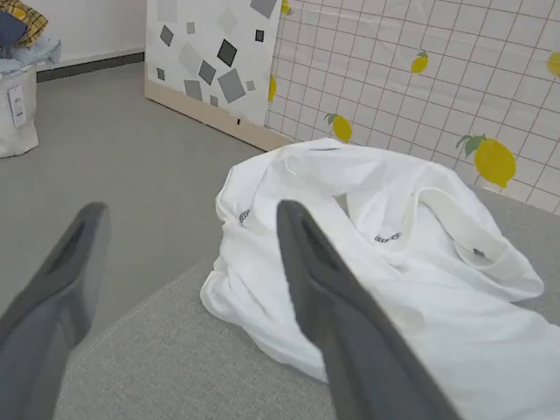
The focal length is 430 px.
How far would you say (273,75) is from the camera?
1.24 meters

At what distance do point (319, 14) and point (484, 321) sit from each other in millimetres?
991

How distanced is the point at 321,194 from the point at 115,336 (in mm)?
190

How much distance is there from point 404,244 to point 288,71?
94.2 cm

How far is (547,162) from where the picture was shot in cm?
98.1

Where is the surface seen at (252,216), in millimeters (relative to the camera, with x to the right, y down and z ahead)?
(-24, 5, 352)

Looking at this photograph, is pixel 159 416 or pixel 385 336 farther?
pixel 159 416

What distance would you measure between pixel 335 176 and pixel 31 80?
1.09 m

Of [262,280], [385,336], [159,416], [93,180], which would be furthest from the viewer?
[93,180]

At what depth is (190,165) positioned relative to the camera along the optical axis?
125.4 cm

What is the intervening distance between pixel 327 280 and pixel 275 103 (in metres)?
1.21

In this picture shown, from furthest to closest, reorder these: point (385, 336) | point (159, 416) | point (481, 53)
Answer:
point (481, 53), point (159, 416), point (385, 336)

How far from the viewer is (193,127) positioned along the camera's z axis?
4.818ft

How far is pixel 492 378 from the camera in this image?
262 mm

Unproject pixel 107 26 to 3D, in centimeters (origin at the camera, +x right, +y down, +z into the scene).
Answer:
(-74.1, -80.4, 172.5)

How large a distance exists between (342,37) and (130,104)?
0.87m

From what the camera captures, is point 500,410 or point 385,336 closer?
point 385,336

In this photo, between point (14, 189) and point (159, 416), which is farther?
point (14, 189)

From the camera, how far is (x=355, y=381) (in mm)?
89

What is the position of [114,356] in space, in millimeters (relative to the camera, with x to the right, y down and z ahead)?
(-109, 98, 275)

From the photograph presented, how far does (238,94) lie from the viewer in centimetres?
132.9

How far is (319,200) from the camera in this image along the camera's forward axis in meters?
0.35

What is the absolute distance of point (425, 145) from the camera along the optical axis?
3.595ft
